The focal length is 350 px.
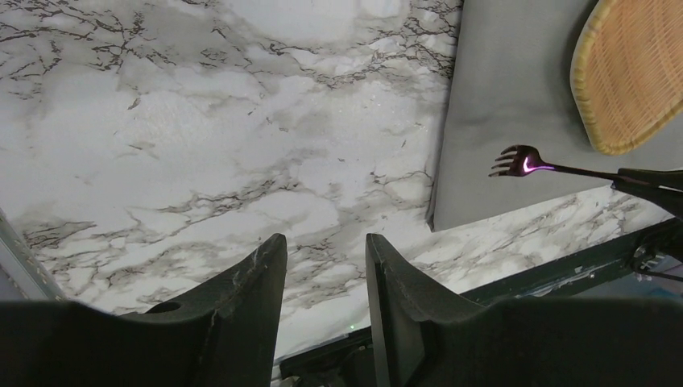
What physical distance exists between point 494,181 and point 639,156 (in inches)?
8.56

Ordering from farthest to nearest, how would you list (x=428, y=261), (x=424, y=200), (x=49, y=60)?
1. (x=428, y=261)
2. (x=424, y=200)
3. (x=49, y=60)

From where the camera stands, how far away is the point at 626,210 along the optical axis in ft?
1.665

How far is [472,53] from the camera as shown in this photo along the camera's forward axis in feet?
0.840

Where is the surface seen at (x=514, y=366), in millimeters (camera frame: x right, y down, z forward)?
(16, 16, 32)

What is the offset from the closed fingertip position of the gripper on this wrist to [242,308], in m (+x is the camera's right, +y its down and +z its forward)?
(-0.016, 0.006, -0.070)

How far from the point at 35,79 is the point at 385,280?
0.687ft

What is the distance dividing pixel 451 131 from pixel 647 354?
273 mm

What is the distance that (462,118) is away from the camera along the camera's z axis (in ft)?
0.938

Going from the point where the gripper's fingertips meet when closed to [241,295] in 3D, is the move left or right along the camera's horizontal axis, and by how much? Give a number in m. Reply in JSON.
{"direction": "left", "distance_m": 0.017}

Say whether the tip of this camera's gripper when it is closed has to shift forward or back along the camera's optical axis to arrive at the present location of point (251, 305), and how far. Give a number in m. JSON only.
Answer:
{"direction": "back", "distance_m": 0.062}

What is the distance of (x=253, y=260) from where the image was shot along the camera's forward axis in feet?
0.360

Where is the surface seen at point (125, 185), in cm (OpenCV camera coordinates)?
(-14.3, -0.8, 22.6)

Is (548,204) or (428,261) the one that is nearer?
(428,261)

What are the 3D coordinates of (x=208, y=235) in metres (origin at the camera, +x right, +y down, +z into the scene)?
(-0.106, 0.030, 0.271)

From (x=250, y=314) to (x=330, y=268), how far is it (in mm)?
262

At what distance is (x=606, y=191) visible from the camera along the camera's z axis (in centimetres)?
45.6

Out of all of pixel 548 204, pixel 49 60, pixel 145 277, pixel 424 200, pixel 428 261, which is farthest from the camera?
pixel 548 204

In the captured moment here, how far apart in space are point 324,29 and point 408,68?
2.78 inches

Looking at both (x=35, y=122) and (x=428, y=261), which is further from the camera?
(x=428, y=261)

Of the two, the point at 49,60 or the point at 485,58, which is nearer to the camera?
the point at 49,60

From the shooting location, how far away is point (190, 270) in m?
0.282

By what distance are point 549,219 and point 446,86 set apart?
27.3 centimetres

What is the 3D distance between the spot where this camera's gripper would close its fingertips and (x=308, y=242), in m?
0.166

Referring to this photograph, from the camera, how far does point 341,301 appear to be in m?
0.379

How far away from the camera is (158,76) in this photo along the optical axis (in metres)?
0.199

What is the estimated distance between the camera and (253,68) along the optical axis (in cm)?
21.6
